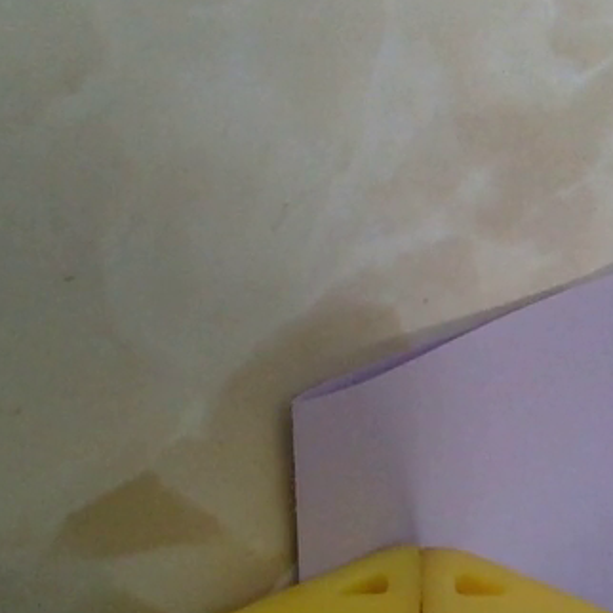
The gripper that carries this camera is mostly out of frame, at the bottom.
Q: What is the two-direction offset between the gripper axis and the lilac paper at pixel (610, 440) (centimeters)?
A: right: 2.8 cm and up: 0.5 cm
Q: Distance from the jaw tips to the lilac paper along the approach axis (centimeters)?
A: about 2.4 cm
